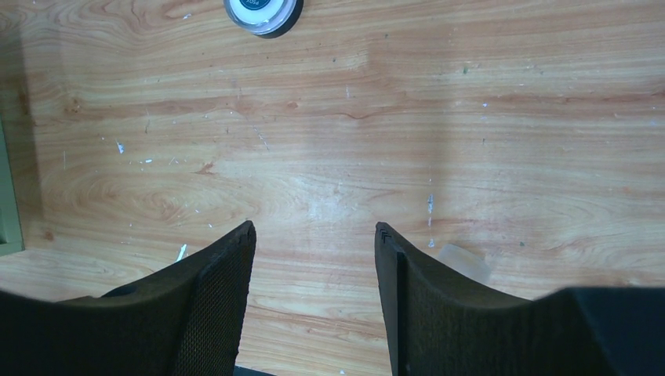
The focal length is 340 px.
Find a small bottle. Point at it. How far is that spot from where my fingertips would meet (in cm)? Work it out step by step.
Where the fingertips would meet: at (315, 230), depth ≈ 14.9 cm
Small bottle: at (267, 17), depth ≈ 27.1 cm
Forward = object depth − fingertip depth = 27.1 − 14.9 = 12.2 cm
Right of the fingertips ≈ -4.4 cm
Down from the fingertips ≈ -15.6 cm
Distance = √(forward² + right² + down²) = √(12.2² + (-4.4)² + (-15.6)²) = 20.3 cm
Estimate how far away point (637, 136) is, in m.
0.219
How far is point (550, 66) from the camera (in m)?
0.231
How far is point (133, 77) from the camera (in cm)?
35.3
